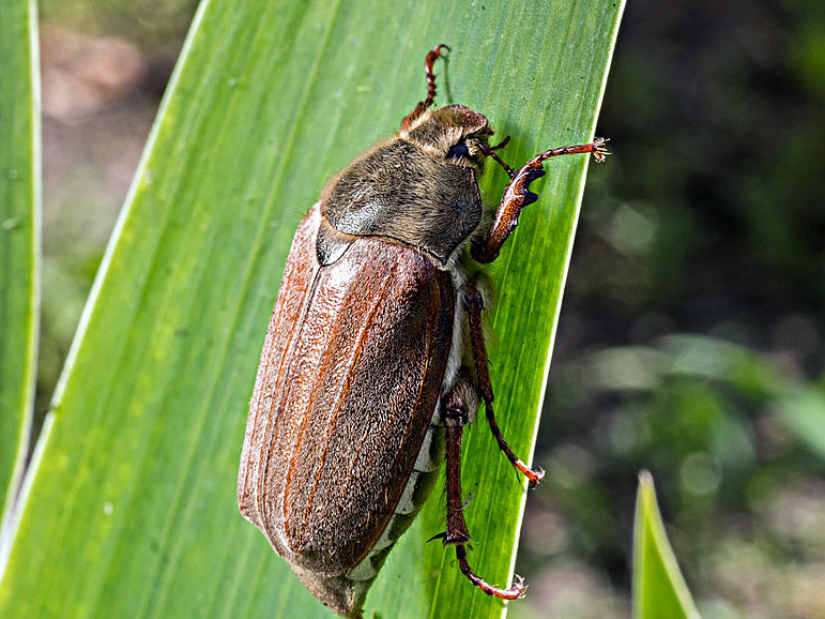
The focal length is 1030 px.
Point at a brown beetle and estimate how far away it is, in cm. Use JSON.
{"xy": [380, 352], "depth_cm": 5.2}
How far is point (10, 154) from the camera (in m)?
0.056
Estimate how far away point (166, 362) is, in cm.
5.6
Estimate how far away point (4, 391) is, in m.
0.056
